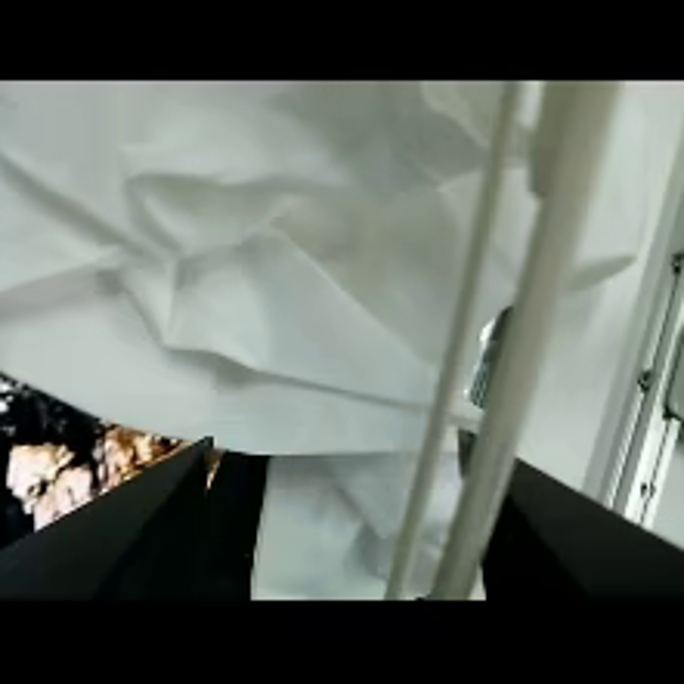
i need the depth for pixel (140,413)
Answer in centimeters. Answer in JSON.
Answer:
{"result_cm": 26.5}
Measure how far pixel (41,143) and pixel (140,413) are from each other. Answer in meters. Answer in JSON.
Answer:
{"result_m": 0.097}
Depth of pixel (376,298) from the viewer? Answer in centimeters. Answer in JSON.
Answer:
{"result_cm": 27.1}
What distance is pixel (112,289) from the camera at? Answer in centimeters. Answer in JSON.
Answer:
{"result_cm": 26.0}
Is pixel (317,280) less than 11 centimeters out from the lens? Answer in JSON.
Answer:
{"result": false}
